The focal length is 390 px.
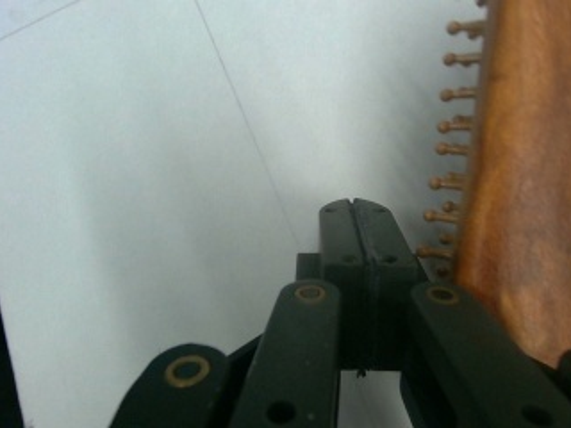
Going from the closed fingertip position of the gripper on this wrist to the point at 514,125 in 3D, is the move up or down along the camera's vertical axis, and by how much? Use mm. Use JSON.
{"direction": "up", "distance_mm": 23}

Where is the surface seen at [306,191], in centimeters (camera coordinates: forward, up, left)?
(12.9, 0.7, -0.7)

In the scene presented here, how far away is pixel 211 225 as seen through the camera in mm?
135

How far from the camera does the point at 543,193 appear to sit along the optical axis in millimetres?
69

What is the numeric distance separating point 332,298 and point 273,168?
7.2 centimetres

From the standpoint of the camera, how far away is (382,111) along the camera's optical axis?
12.8 cm

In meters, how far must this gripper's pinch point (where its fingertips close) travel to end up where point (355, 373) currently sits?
0.042

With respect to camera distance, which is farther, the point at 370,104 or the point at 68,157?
the point at 68,157

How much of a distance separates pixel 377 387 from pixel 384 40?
114 mm

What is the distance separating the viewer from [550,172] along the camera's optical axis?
6.8 cm

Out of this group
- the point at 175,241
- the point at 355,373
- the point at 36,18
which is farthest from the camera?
the point at 36,18

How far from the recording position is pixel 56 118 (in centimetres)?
15.7

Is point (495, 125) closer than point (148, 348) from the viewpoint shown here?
Yes

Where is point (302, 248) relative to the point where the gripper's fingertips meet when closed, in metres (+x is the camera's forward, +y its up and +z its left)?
(0.015, -0.005, 0.012)

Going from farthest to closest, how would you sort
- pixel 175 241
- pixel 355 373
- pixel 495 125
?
pixel 175 241 → pixel 355 373 → pixel 495 125

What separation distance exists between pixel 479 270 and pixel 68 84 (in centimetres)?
16.2

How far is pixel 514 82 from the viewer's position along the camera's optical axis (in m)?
0.069

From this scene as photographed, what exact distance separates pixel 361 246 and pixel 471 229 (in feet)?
0.074

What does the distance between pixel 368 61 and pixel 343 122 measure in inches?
0.93

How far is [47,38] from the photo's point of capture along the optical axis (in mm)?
165

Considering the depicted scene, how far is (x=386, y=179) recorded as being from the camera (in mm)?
124

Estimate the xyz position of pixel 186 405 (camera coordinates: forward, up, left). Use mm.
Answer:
(50, -24, 12)

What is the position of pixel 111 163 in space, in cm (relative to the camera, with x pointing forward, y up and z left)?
(14.8, 1.9, 6.4)

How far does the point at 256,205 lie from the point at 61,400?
93 mm

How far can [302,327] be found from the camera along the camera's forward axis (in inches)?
2.45

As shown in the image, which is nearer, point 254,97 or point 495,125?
point 495,125

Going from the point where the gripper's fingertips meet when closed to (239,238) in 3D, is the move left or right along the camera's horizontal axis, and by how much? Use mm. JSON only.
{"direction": "left", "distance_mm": 33}
